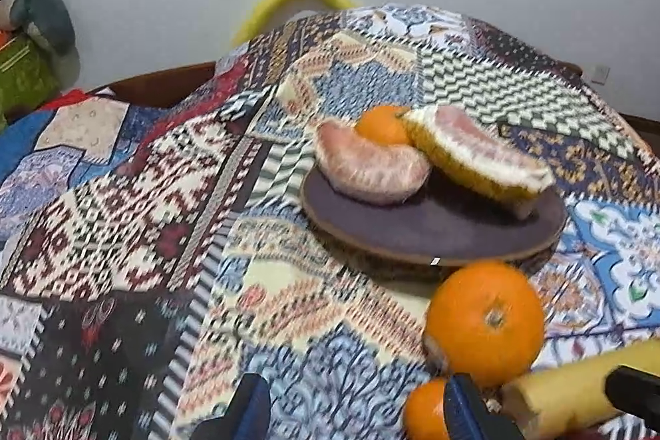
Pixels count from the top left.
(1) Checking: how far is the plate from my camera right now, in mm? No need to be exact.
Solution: approx. 269mm
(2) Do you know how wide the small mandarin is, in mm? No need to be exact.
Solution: approx. 39mm
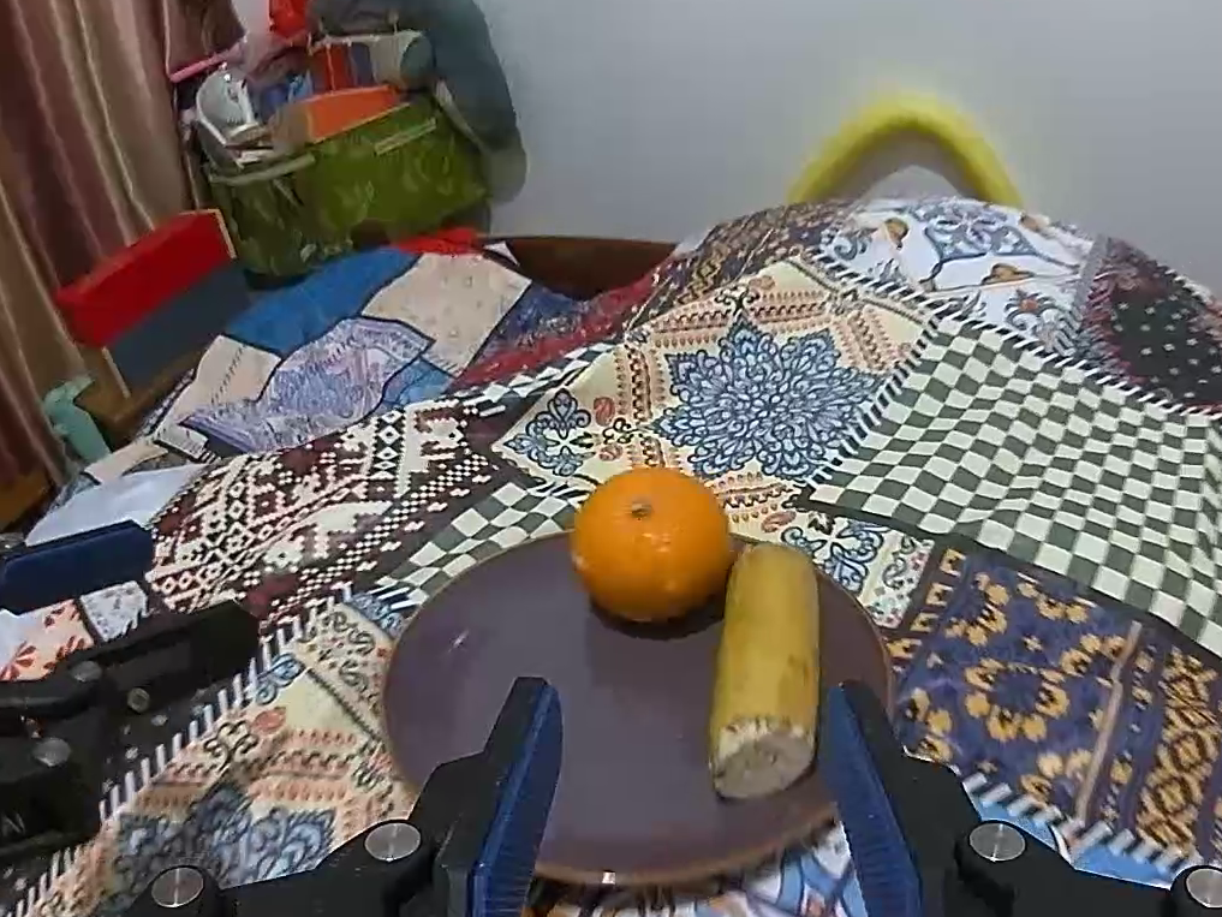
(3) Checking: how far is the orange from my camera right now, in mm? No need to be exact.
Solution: approx. 296mm
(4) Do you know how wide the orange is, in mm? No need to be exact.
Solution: approx. 65mm
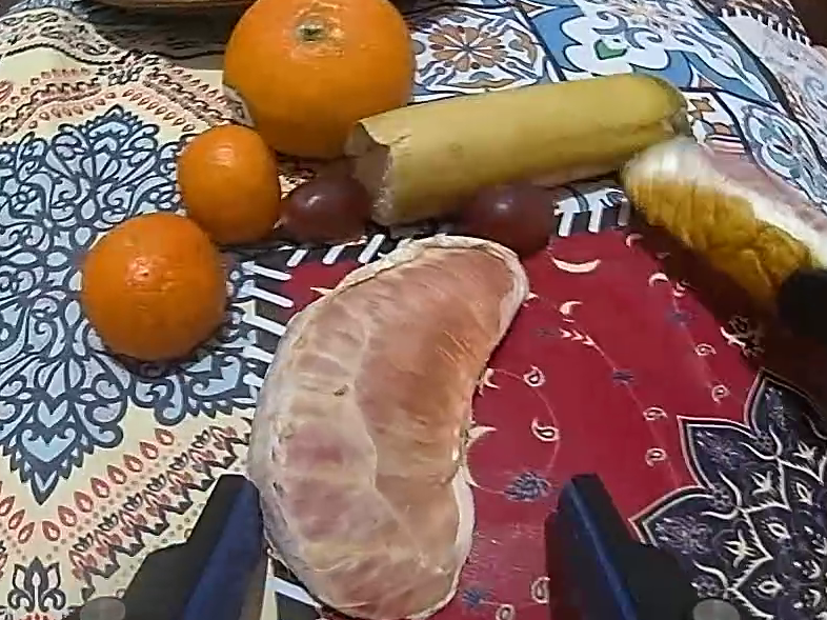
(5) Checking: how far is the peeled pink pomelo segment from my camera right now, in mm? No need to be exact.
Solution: approx. 126mm
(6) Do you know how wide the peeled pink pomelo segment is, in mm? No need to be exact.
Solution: approx. 45mm
